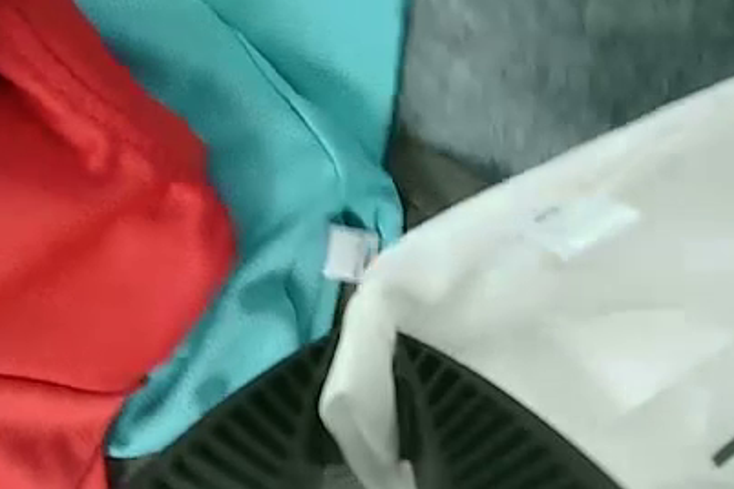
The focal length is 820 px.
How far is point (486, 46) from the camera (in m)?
0.231
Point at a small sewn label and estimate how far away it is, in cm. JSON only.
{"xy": [351, 252], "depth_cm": 21.9}
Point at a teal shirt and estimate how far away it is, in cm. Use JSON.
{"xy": [265, 37], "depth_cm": 22.8}
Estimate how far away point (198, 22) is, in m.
0.215
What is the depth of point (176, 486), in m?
0.094
